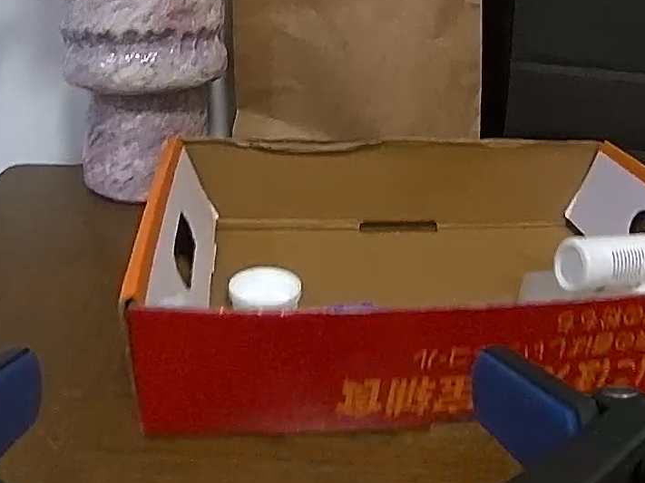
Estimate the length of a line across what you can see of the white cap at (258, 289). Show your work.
Physical size: about 4.1 cm
Edge pixels: (228, 289), (301, 289)
Apparent size = 301 - 228 = 73 px
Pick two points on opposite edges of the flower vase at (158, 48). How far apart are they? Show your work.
Physical size: about 12.3 cm
Edge pixels: (65, 51), (224, 46)
Apparent size = sqrt((224 - 65)^2 + (51 - 46)^2) = 159 px
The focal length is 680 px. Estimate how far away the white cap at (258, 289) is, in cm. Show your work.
Distance = focal length * physical size / apparent size = 680 * 4.1 / 73 = 38.2 cm
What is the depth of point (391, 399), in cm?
27.8
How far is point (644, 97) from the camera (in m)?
0.470
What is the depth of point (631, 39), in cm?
45.9
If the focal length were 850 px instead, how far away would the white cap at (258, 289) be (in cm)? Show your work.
Distance = focal length * physical size / apparent size = 850 * 4.1 / 73 = 47.7 cm
